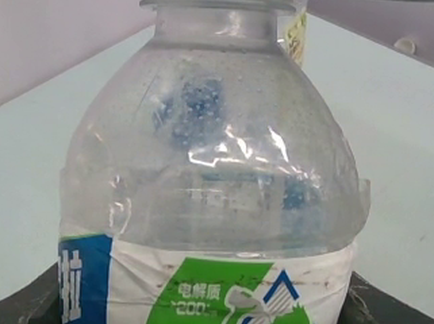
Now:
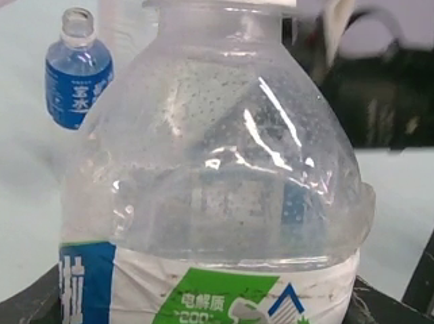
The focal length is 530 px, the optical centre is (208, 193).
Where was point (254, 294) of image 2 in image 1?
moved
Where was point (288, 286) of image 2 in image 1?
moved
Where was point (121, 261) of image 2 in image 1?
moved
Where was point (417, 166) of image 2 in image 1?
out of view
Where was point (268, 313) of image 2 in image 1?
moved
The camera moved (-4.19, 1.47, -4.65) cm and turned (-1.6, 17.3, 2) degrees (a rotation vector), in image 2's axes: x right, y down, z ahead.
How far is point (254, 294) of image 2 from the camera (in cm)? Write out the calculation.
In image 1: it moved, so can't triangulate
Depth ≈ 9.2 cm
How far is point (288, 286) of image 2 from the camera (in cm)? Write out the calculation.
In image 1: it moved, so can't triangulate
Depth ≈ 9.3 cm
